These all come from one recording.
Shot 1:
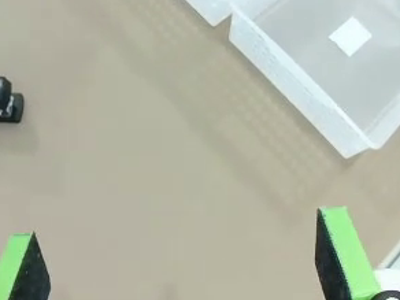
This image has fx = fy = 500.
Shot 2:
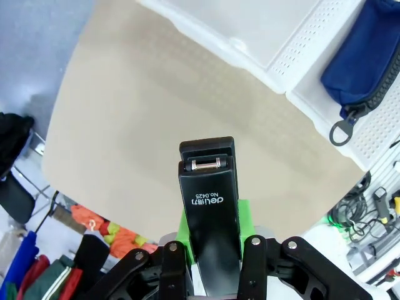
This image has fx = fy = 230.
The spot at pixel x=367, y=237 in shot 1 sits fifty-two centimetres from the camera.
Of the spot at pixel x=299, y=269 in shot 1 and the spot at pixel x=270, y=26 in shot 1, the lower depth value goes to the spot at pixel x=299, y=269 in shot 1.
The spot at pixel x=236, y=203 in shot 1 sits fifty-one centimetres from the camera.
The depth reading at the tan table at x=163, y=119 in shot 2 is thirty-six centimetres.
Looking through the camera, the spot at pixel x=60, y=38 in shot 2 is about one hundred seven centimetres away.
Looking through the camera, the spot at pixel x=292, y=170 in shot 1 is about fifty-three centimetres away.
